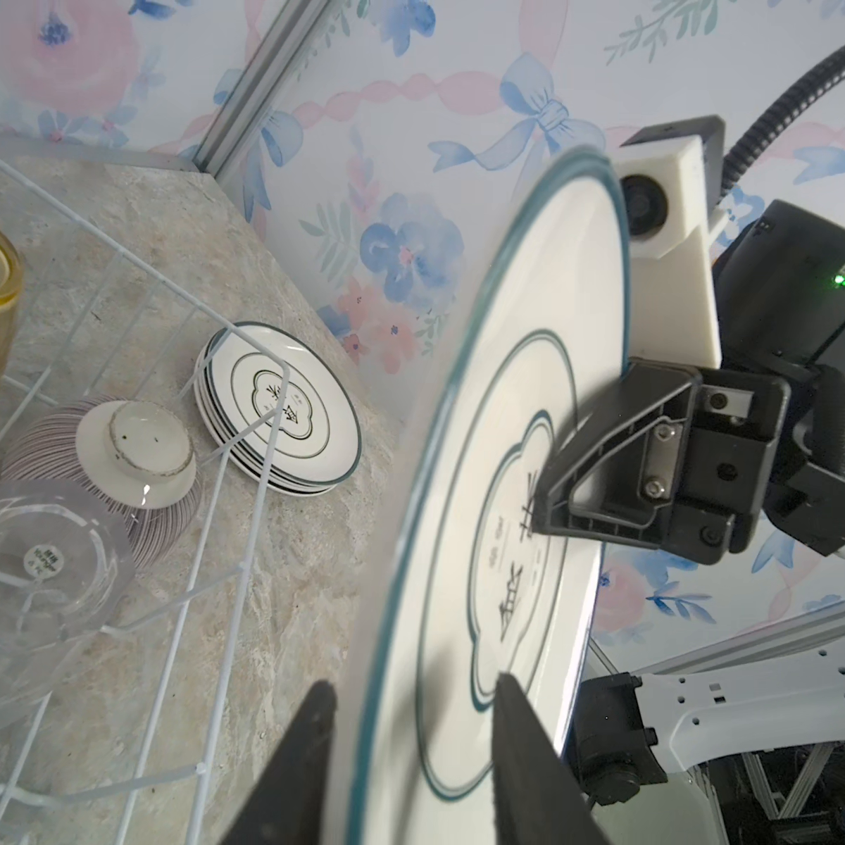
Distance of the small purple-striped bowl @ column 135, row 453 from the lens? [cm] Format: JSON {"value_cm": 27.2}
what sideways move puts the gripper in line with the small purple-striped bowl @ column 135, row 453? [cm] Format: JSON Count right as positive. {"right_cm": -15.2}
